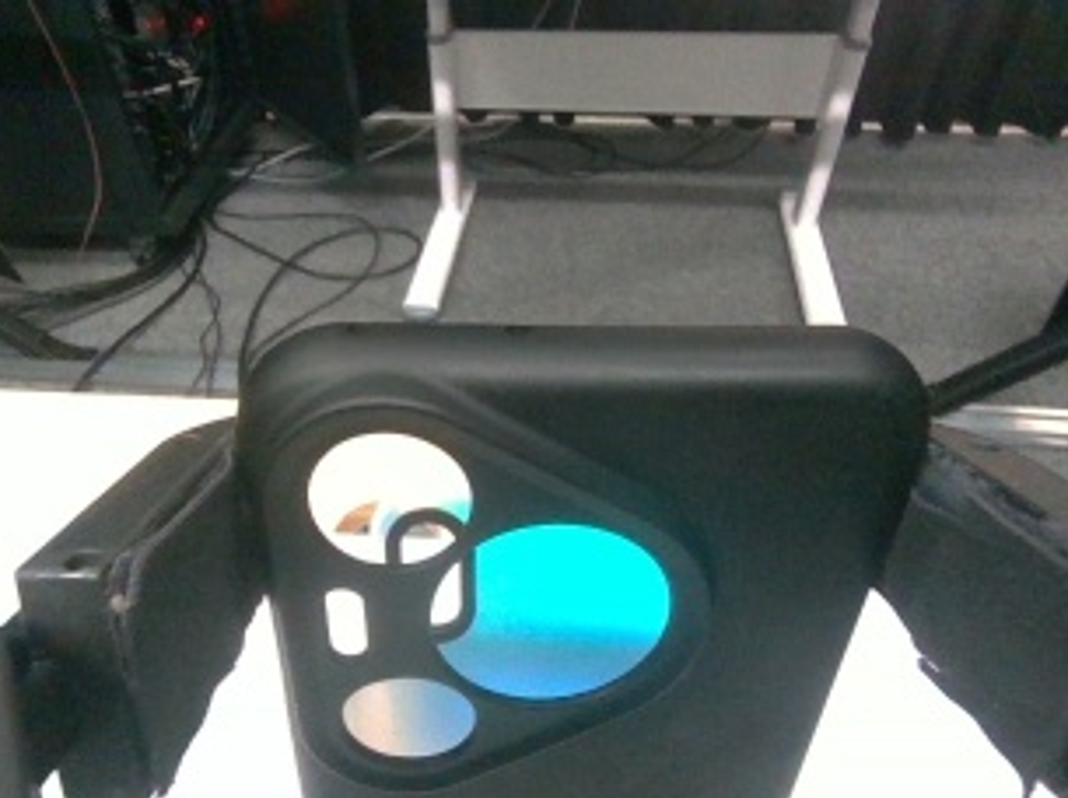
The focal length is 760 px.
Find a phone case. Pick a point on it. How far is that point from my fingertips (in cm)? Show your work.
Where the fingertips would meet: pixel (552, 463), depth ≈ 11.2 cm
Phone case: pixel (576, 614), depth ≈ 9.0 cm
Ahead = object depth - fingertip depth = 9.0 - 11.2 = -2.2 cm
Right of the fingertips ≈ 0.1 cm
Down from the fingertips ≈ 1.7 cm
Distance = sqrt(ahead^2 + right^2 + down^2) = sqrt((-2.2)^2 + 0.1^2 + 1.7^2) = 2.8 cm
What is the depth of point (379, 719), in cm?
9.5
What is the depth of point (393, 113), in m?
2.005
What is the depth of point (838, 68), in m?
1.353
